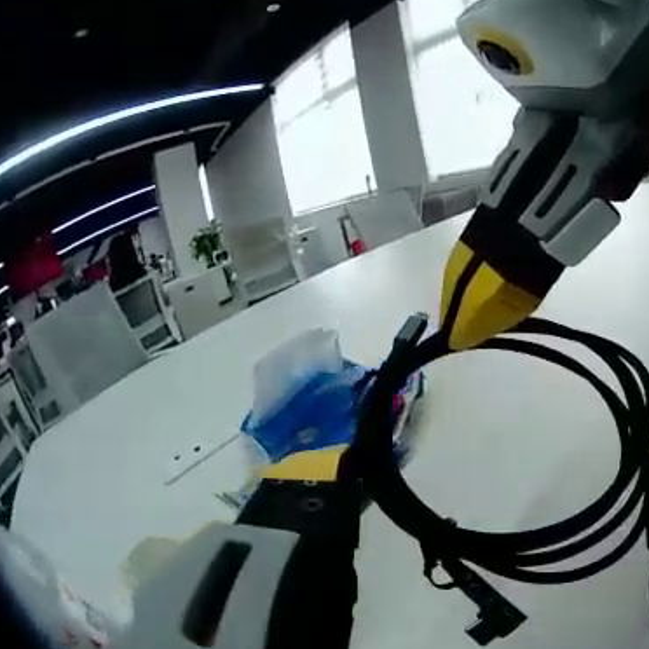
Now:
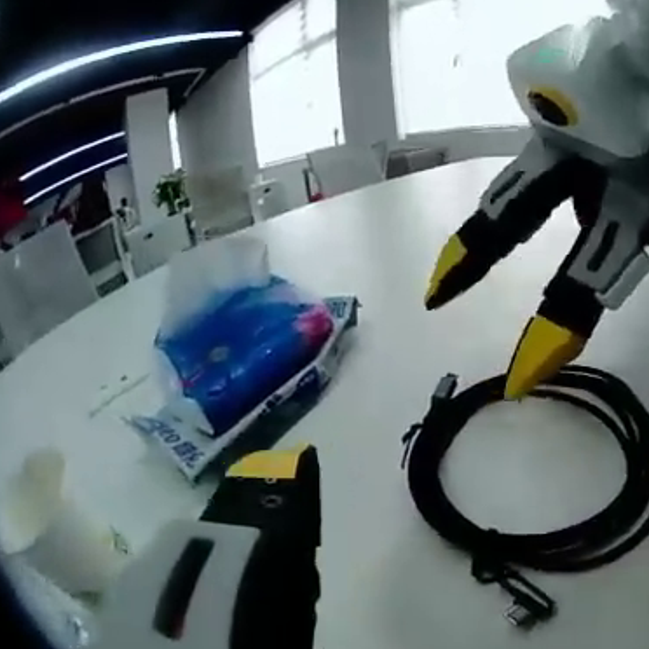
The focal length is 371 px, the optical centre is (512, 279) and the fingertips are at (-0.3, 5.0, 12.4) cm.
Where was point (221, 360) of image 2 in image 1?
[309, 441]
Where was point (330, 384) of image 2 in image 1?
[407, 455]
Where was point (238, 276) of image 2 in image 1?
[315, 364]
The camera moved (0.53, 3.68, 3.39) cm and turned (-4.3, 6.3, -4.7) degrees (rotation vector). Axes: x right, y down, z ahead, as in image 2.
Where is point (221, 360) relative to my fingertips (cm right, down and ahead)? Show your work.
Same point in image 1: (309, 441)
Lens distortion: too large to triangulate
Estimated depth ≈ 17.6 cm
Right of the camera ≈ -18.4 cm
Down from the camera ≈ 5.1 cm
Offset = (right, down, depth) − fingertips = (-18.4, 5.1, 17.6) − (-0.3, 5.0, 12.4) = (-18.1, 0.1, 5.2) cm
Between the fingers? no
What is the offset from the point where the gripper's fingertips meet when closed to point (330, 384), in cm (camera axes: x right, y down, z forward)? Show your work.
Same point in image 1: (407, 455)
Lens distortion: too large to triangulate
Estimated depth ≈ 23.5 cm
Right of the camera ≈ -13.0 cm
Down from the camera ≈ 7.6 cm
Offset = (right, down, depth) − fingertips = (-13.0, 7.6, 23.5) − (-0.3, 5.0, 12.4) = (-12.7, 2.6, 11.1) cm
Between the fingers? no
